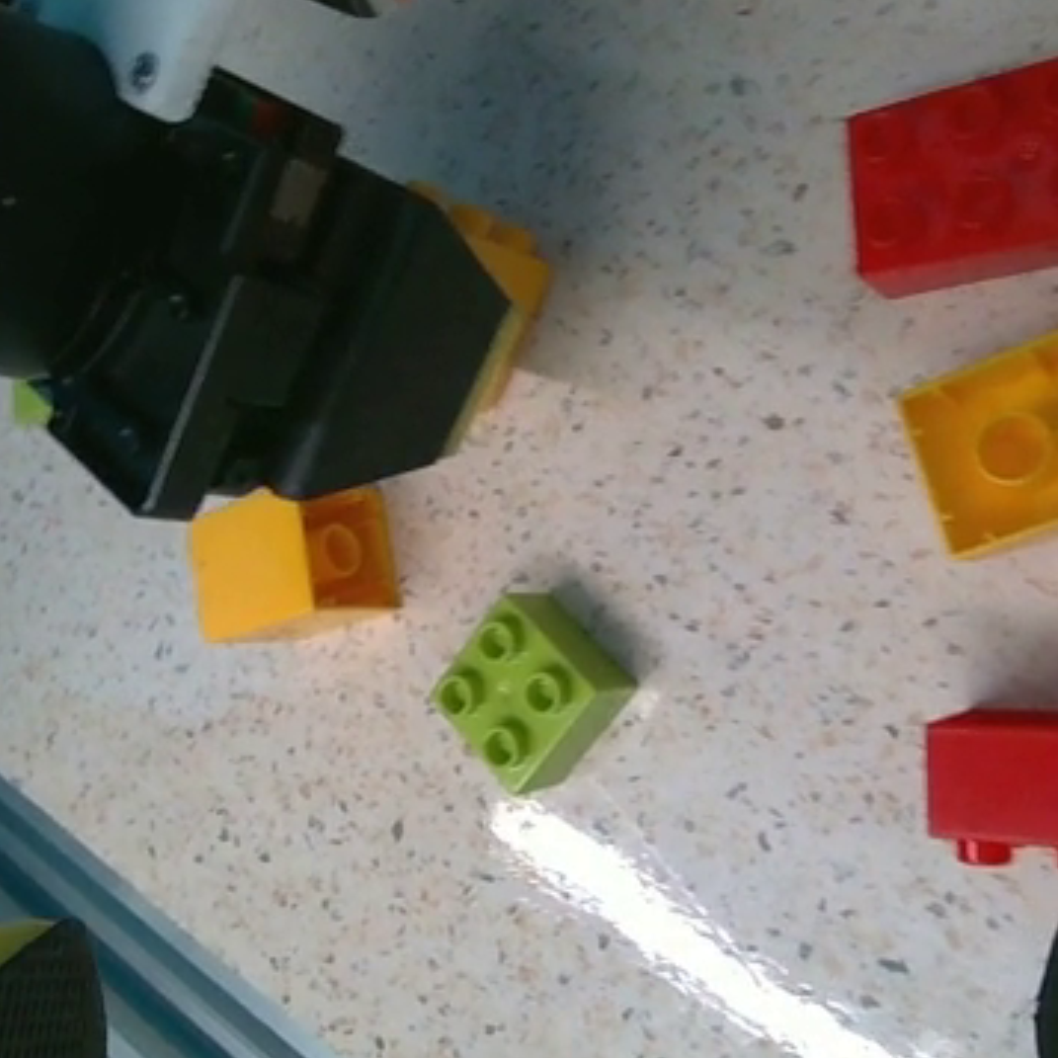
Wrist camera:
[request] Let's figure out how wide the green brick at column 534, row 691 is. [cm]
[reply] 3.5 centimetres
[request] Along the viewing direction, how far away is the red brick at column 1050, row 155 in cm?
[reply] 19.7 centimetres
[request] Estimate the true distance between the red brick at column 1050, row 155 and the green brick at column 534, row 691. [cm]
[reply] 14.1 centimetres
